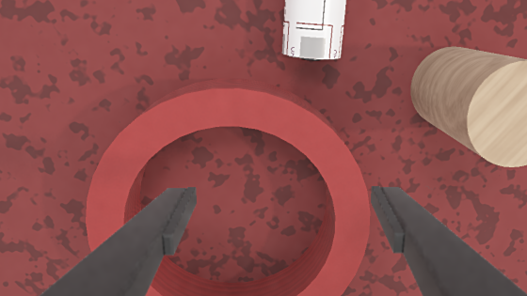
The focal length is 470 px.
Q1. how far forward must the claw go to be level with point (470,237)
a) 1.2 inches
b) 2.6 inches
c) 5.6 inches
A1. b) 2.6 inches

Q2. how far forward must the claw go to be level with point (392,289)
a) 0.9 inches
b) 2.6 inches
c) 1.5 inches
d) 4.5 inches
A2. b) 2.6 inches

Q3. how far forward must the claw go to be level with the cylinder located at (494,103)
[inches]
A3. 0.6 inches

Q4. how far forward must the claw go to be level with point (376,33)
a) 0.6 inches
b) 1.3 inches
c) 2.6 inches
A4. c) 2.6 inches

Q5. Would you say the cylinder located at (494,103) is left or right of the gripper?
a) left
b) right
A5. b) right

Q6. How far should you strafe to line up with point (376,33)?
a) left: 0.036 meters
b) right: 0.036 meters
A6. b) right: 0.036 meters

